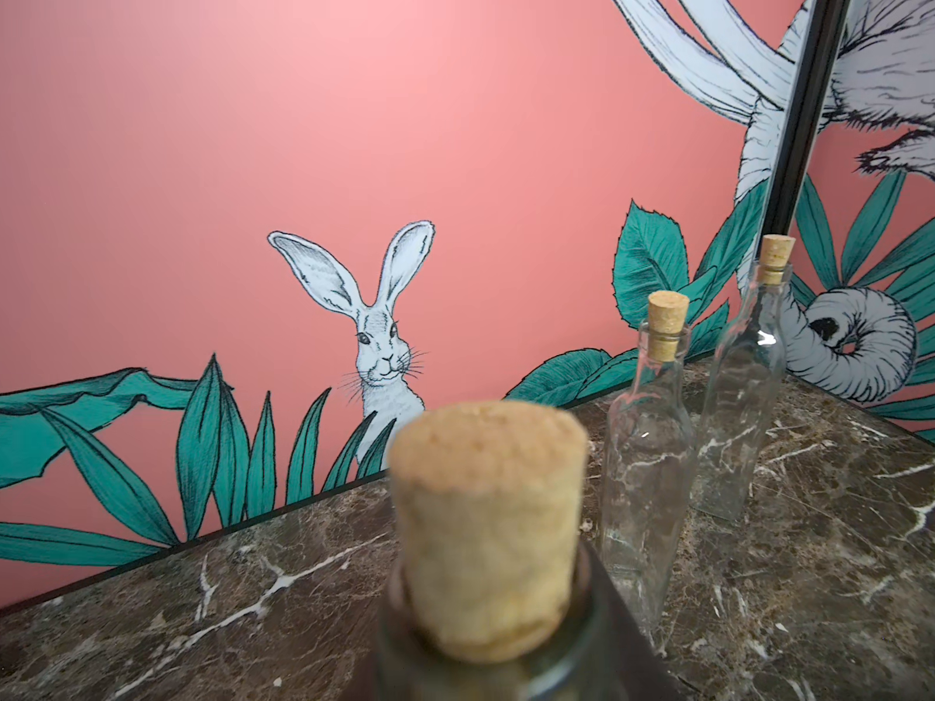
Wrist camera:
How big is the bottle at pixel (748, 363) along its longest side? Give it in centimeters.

Approx. 27.1 cm.

